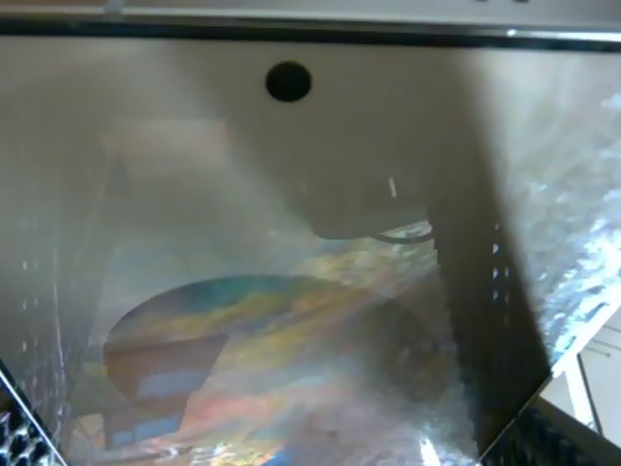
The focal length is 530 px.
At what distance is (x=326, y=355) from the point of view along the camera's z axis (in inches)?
2.89

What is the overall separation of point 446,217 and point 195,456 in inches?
2.56

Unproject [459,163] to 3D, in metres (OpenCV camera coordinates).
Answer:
(0.014, -0.007, 0.053)

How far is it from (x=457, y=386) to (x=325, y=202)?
42 millimetres

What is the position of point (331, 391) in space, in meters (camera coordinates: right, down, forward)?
(0.003, 0.024, 0.080)

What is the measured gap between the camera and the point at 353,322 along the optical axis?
0.226 feet

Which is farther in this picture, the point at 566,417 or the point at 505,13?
the point at 566,417

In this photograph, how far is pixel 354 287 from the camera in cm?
6.4

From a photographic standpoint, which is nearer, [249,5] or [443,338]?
[249,5]

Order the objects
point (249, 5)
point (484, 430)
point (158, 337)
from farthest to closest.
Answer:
point (484, 430) → point (158, 337) → point (249, 5)

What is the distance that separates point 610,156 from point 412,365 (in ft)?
0.12

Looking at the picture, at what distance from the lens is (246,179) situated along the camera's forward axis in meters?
0.05

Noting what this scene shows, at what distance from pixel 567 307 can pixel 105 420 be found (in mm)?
70

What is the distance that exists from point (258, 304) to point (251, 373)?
0.01 m

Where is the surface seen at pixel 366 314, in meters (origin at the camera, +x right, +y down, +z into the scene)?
(0.007, 0.010, 0.068)

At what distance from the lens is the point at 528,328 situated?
0.07m

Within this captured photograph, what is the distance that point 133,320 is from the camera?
0.07 m

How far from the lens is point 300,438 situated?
9.0cm

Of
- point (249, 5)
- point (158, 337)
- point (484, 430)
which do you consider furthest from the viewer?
point (484, 430)

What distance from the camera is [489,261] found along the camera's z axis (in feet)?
0.21

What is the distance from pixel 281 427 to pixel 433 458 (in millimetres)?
30

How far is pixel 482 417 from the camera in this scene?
0.288 feet

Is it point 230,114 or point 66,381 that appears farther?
point 66,381
